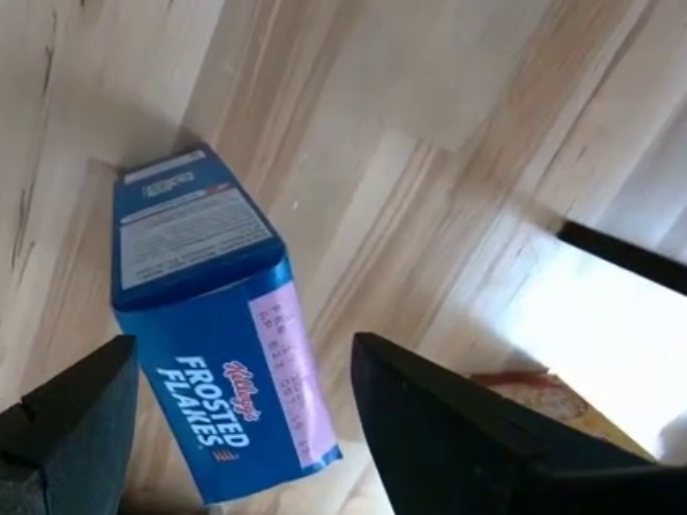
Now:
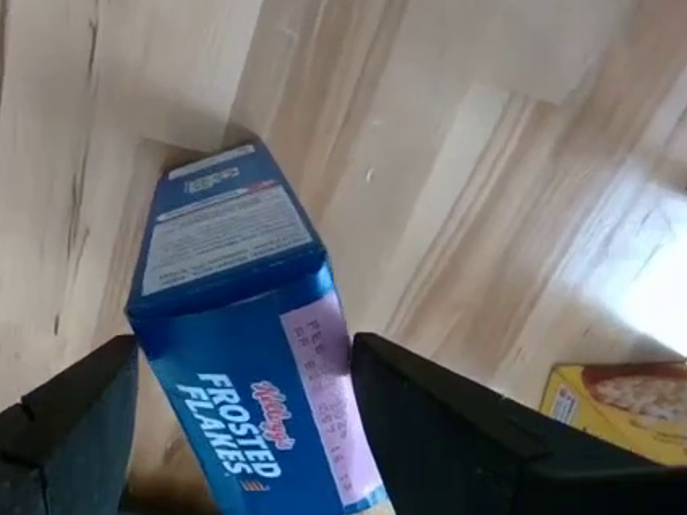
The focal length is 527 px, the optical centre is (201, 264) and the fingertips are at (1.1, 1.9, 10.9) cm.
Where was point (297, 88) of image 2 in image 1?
[238, 118]
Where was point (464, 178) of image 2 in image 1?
[378, 210]
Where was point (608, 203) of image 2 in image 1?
[491, 238]
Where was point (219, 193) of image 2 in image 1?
[178, 196]
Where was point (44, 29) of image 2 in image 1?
[1, 51]
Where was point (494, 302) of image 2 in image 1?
[400, 317]
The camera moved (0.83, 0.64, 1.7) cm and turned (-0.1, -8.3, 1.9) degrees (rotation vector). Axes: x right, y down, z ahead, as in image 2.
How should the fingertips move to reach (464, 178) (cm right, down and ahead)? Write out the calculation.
In image 1: (378, 210)
Lens distortion: small
With the camera's turn undone = (378, 210) rotated by (0.1, 8.3, -1.9) degrees = (466, 198)
Parallax in y = 198 - 178 = 20 px
Pixels from centre = 198 - 264 = -66 px
Depth = (focal length · move down - pixels from centre · move ahead) / parallax = (527 · 0.64 - (-66) · 1.7) / 20 = (337.28 - (-112.2)) / 20 = 449.48 / 20 = 22.5 cm
Right of the camera = (x - centre x) · depth / focal length = (464 - 201) · 22.5 / 527 = 11.2 cm
Down from the camera = (y - centre y) · depth / focal length = (178 - 264) · 22.5 / 527 = -3.7 cm
Offset = (right, down, depth) - fingertips = (11.2, -3.7, 22.5) - (1.1, 1.9, 10.9) = (10.1, -5.6, 11.6) cm
Between the fingers? no
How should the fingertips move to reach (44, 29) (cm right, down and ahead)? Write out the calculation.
In image 1: (1, 51)
Lens distortion: small
With the camera's turn undone = (1, 51) rotated by (0.1, 8.3, -1.9) degrees = (78, 64)
Parallax in y = 64 - 29 = 35 px
Pixels from centre = 64 - 264 = -200 px
Depth = (focal length · move down - pixels from centre · move ahead) / parallax = (527 · 0.64 - (-200) · 1.7) / 35 = (337.28 - (-340)) / 35 = 677.28 / 35 = 19.4 cm
Right of the camera = (x - centre x) · depth / focal length = (44 - 201) · 19.4 / 527 = -5.8 cm
Down from the camera = (y - centre y) · depth / focal length = (29 - 264) · 19.4 / 527 = -8.7 cm
Offset = (right, down, depth) - fingertips = (-5.8, -8.7, 19.4) - (1.1, 1.9, 10.9) = (-6.9, -10.6, 8.5) cm
Between the fingers? no
